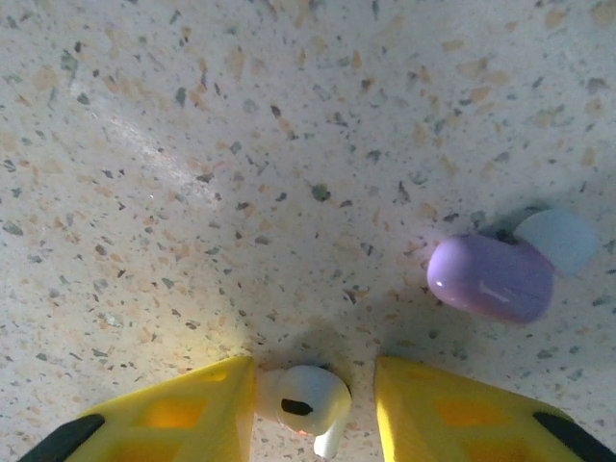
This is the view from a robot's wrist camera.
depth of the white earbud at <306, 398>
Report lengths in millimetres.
~85 millimetres

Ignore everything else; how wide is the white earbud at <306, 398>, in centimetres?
~1.6 centimetres

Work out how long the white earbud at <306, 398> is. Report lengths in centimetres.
~2.4 centimetres

